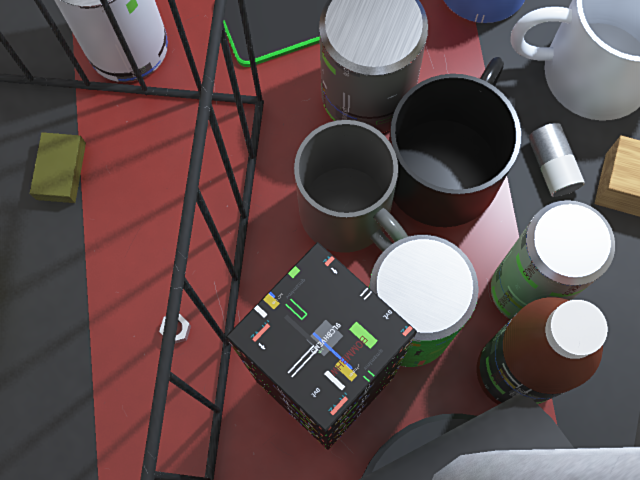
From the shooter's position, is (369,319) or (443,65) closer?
(369,319)

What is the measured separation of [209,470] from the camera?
61.3 cm

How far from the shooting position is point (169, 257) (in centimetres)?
66.4

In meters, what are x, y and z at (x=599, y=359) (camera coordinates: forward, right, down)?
(0.514, 0.164, 0.070)

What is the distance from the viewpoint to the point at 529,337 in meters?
0.50

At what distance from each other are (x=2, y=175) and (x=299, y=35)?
0.850 feet

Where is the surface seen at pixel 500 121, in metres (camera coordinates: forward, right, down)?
(0.636, 0.131, -0.086)

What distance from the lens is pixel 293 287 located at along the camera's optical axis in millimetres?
458

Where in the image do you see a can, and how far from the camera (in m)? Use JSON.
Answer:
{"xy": [554, 257], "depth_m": 0.522}

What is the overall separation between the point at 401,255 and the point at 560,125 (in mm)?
212

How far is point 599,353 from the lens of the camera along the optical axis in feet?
1.67

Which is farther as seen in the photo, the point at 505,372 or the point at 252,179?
the point at 252,179

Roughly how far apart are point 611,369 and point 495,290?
0.337 feet

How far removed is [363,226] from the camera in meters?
0.61

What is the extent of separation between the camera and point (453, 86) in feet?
2.07

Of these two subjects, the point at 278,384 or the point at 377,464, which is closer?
the point at 278,384

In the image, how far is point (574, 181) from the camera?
2.132ft

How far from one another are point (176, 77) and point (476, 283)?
0.32 meters
